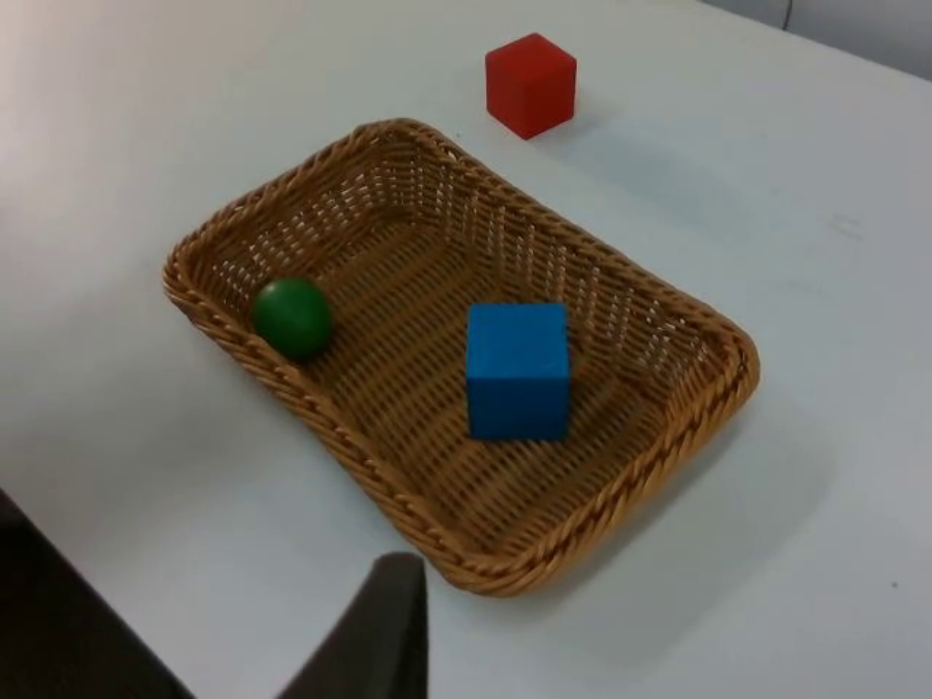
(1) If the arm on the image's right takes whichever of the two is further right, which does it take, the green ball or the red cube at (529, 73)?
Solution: The red cube
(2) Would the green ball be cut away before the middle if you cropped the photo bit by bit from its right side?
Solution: No
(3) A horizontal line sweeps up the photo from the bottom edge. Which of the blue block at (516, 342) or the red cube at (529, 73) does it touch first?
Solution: The blue block
